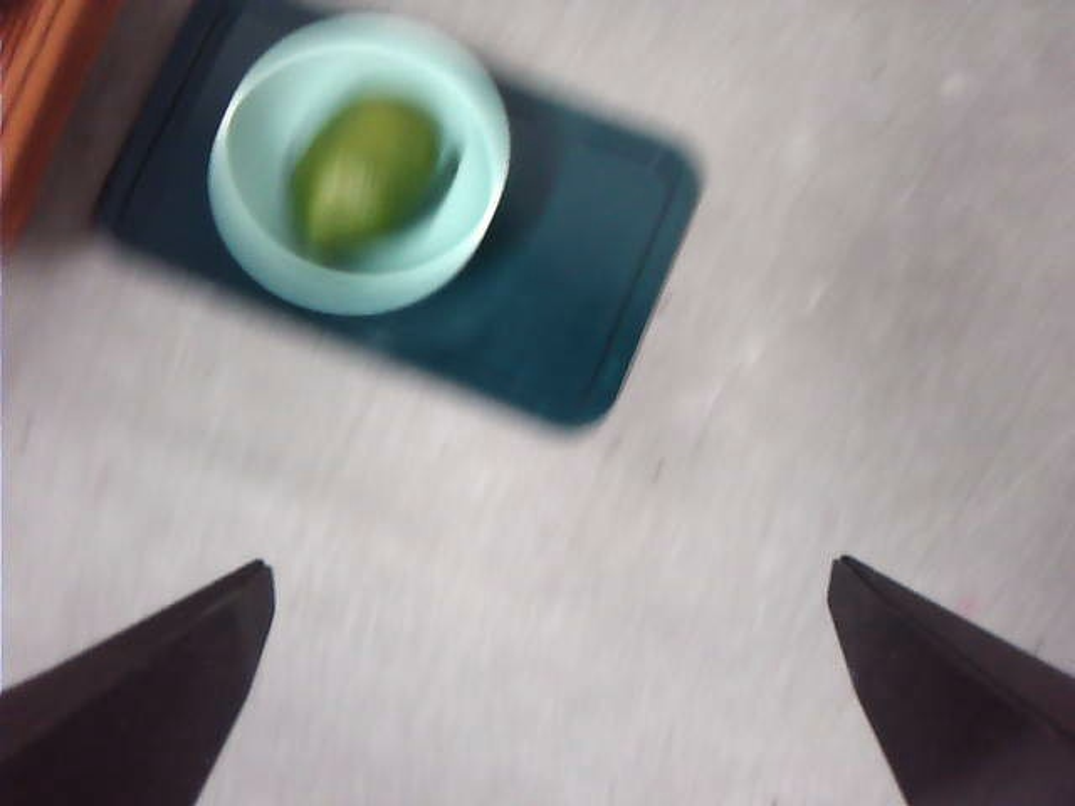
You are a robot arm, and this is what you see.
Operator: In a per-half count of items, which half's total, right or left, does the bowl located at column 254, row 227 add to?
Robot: left
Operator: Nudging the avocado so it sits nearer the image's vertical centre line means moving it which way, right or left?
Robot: right
